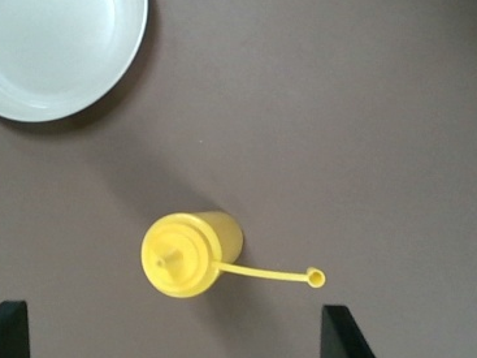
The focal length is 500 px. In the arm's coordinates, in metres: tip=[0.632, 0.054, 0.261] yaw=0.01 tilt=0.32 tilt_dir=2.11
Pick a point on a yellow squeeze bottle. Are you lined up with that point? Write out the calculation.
Yellow squeeze bottle: at (187, 247)
Where the gripper would land: (228, 272)
Error right in the picture ~ -0.020 m
Error up in the picture ~ 0.015 m
Picture right, in the arm's axes = (cos(yaw), sin(yaw)) = (cos(0.01), sin(0.01)) = (1.000, 0.010)
Picture up, in the arm's axes = (-sin(yaw), cos(yaw)) = (-0.010, 1.000)
Move = error right * picture right + error up * picture up = -0.020 * (1.000, 0.010) + 0.015 * (-0.010, 1.000) = (-0.020, 0.015) m
Target = tip + move = (0.632, 0.054) + (-0.020, 0.015) = (0.612, 0.069) m
Length of the move = sqrt((-0.020)**2 + 0.015**2) = 0.025 m
Lined up (within 0.02 m)? 0.025 >= 0.02, so no
